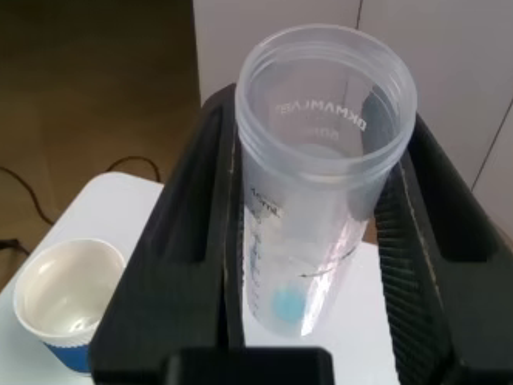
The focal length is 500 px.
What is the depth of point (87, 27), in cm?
222.4
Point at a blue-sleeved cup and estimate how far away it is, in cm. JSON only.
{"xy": [70, 277], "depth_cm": 36.9}
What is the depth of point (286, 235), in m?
0.108
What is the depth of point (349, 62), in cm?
10.4
